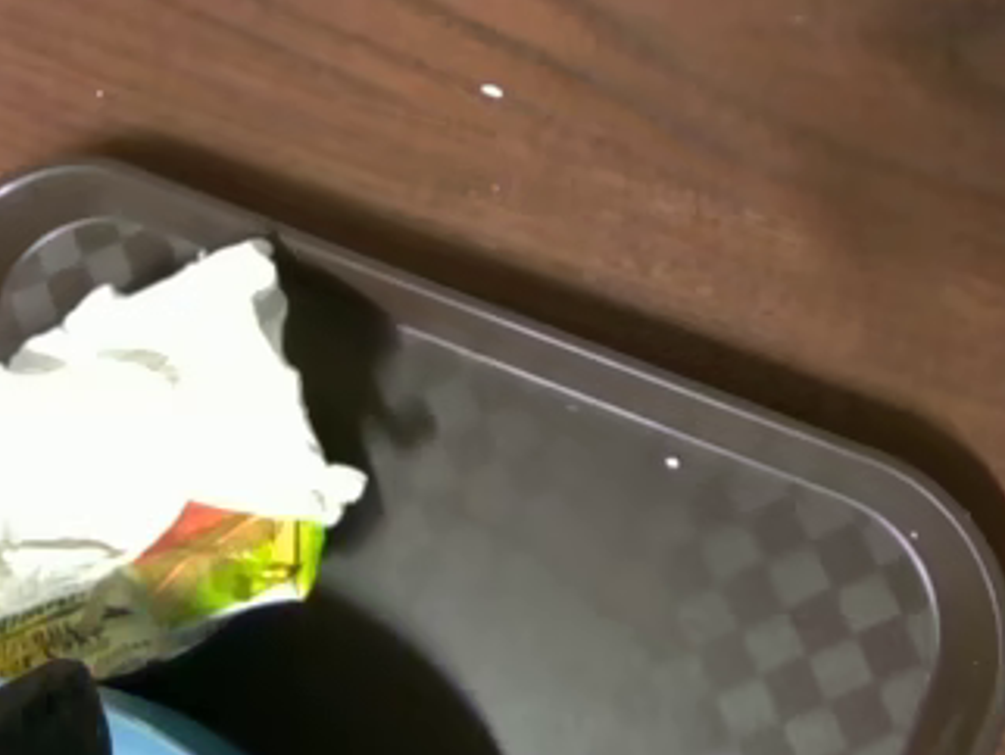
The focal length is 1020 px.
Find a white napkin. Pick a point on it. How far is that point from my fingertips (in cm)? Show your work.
Where the fingertips would meet: at (585, 745), depth ≈ 9.5 cm
White napkin: at (29, 469), depth ≈ 24.9 cm
Forward = object depth − fingertip depth = 24.9 − 9.5 = 15.4 cm
Right of the fingertips ≈ -13.7 cm
Down from the fingertips ≈ -1.1 cm
Total distance = √(forward² + right² + down²) = √(15.4² + (-13.7)² + (-1.1)²) = 20.6 cm
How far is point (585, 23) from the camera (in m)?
0.268
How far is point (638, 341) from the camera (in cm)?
26.3
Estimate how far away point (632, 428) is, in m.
0.258
